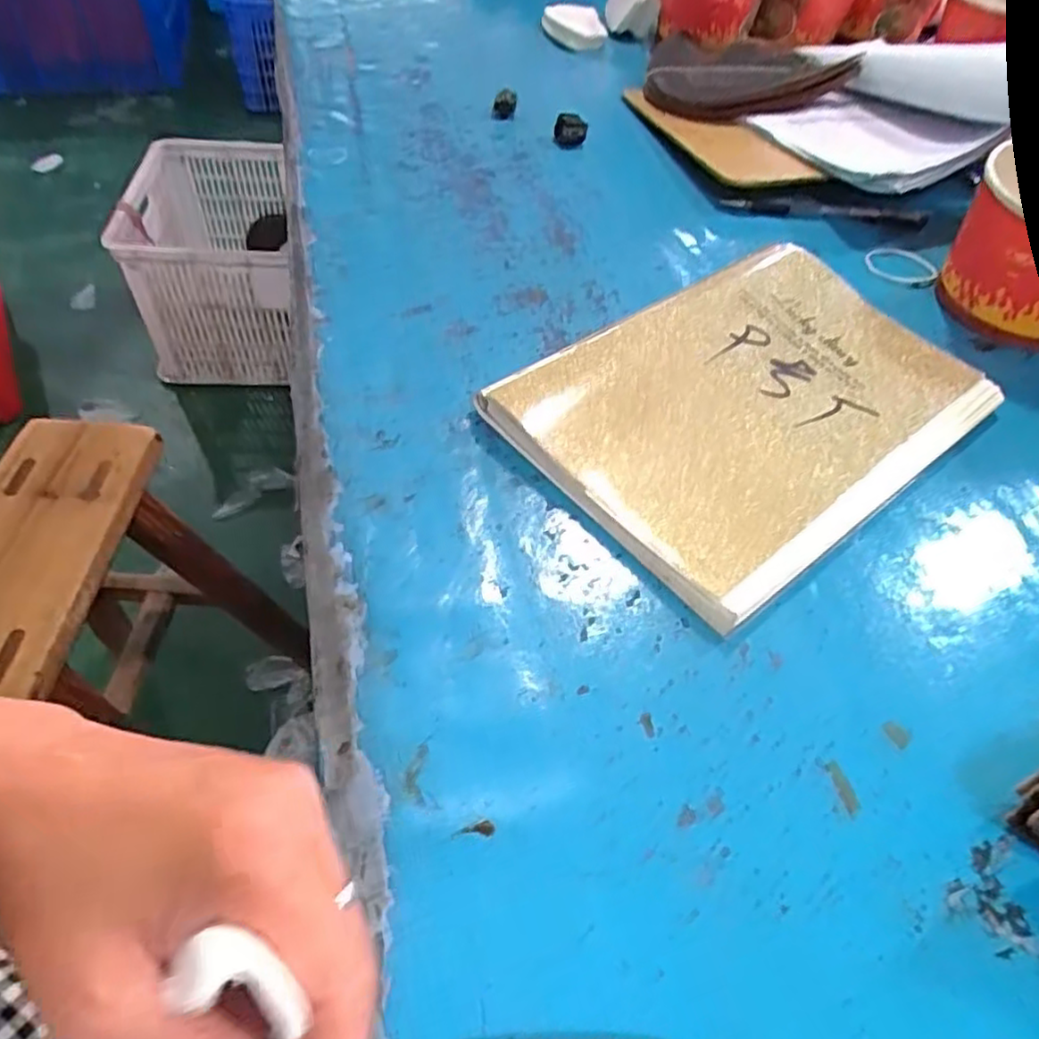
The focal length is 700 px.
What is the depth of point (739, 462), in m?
0.37
